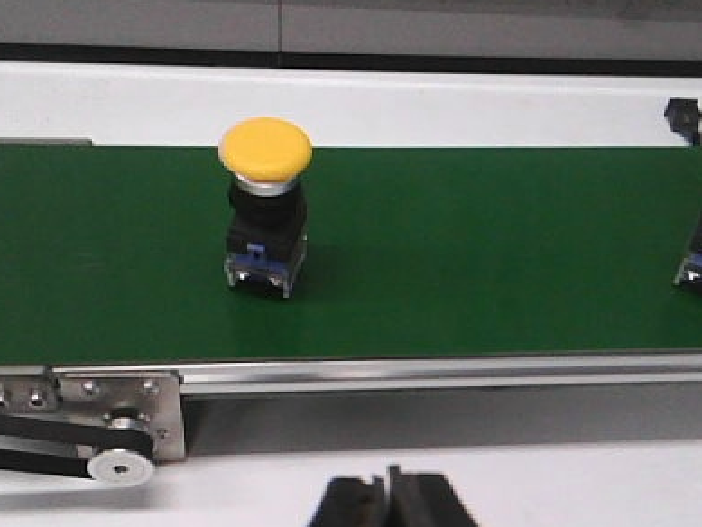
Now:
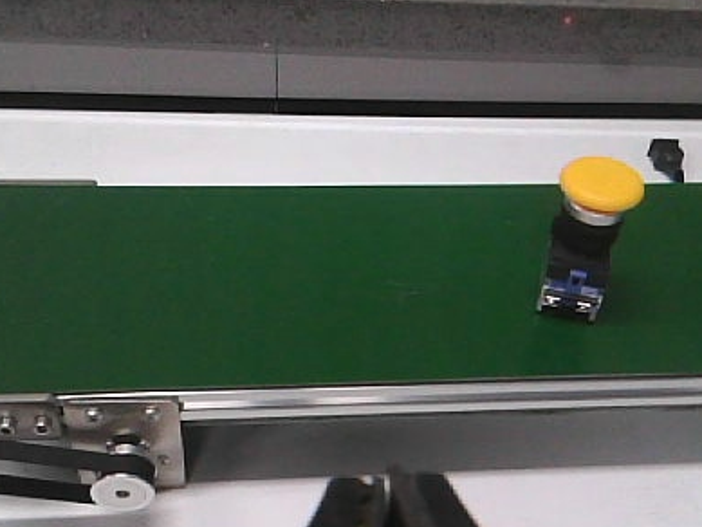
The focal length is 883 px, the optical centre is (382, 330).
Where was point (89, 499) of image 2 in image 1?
[86, 473]
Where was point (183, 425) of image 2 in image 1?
[183, 398]
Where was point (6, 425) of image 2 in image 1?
[0, 398]
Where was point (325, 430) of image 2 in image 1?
[329, 402]
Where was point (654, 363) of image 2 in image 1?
[670, 339]
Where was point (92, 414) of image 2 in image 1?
[89, 387]
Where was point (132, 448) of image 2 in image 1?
[131, 422]
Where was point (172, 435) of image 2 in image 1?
[171, 409]
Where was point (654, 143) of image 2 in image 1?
[671, 103]
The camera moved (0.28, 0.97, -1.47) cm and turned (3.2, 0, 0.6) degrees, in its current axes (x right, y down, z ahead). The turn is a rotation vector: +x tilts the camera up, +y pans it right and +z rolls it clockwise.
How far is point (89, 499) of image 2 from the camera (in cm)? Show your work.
In image 1: (86, 473)
Lens distortion: small
With the camera's turn undone = (86, 473) rotated by (-3.2, 0, -0.6) degrees = (85, 527)
Disparity in y = 527 − 499 = 28 px
Pixels from centre = 527 − 330 = 197 px
Depth = (focal length × move down − pixels from centre × move ahead) / disparity = (883 × 0.97 − 197 × (-1.47)) / 28 = (856.51 − (-289.59)) / 28 = 1146.1 / 28 = 40.9 cm
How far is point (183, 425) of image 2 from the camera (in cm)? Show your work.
In image 1: (183, 398)
Lens distortion: small
With the camera's turn undone = (183, 398) rotated by (-3.2, 0, -0.6) degrees = (183, 450)
Disparity in y = 450 − 425 = 25 px
Pixels from centre = 450 − 330 = 120 px
Depth = (focal length × move down − pixels from centre × move ahead) / disparity = (883 × 0.97 − 120 × (-1.47)) / 25 = (856.51 − (-176.4)) / 25 = 1032.91 / 25 = 41.3 cm
